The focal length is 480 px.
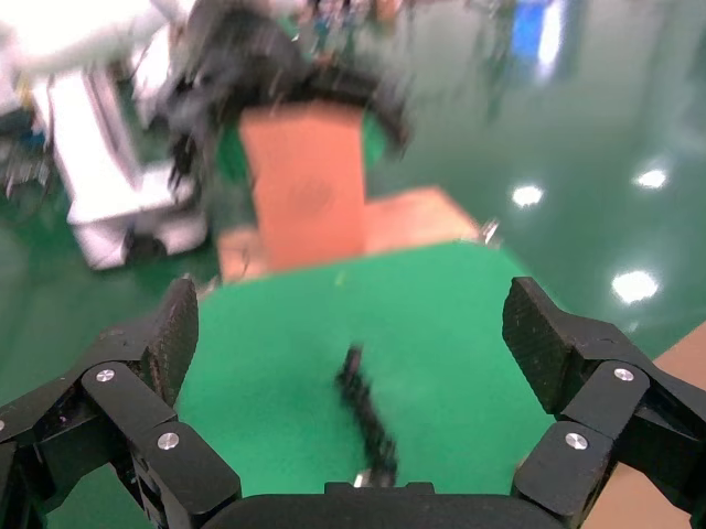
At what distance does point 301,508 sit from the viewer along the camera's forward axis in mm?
70

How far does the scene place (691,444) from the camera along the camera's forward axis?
0.314 ft

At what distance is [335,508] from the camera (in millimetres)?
70

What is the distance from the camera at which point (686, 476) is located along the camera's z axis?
99mm

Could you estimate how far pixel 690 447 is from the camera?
0.096 metres

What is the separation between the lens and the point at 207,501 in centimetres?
7.1

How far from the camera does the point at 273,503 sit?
7.1 cm
